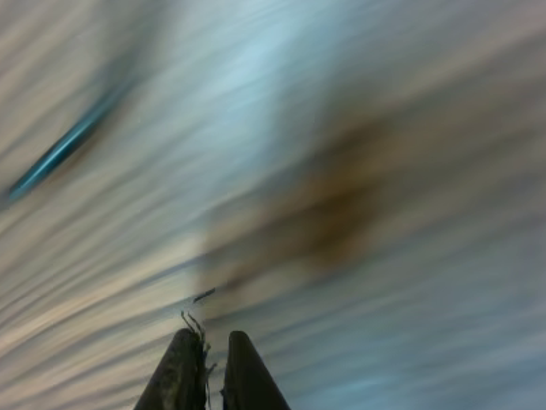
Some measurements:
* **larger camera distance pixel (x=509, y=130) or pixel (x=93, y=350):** Pixel (x=93, y=350).
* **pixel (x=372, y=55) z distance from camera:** 0.101 m.
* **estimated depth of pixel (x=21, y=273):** 0.127 m.
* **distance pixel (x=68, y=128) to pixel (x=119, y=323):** 0.058 m.
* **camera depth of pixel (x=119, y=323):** 0.126 m.
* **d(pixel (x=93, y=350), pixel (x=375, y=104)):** 0.106 m.
